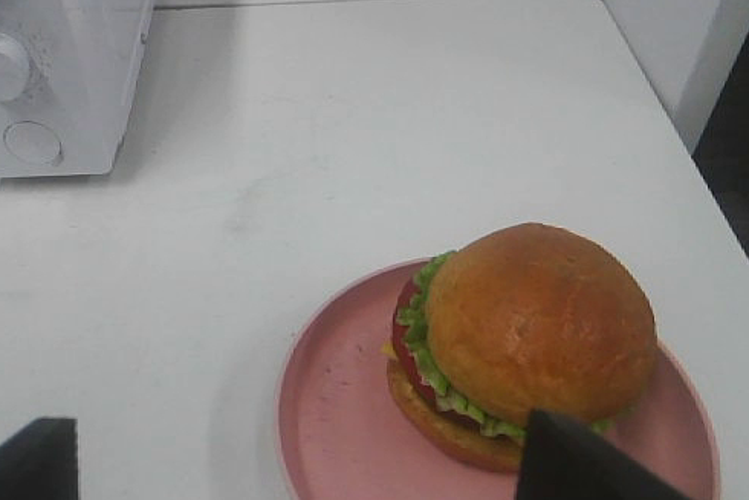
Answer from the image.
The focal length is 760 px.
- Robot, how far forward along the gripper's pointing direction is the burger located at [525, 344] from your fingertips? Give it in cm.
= 18.7
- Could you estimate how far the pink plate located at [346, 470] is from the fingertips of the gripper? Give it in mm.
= 273
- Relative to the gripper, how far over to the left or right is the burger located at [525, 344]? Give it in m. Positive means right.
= 0.100
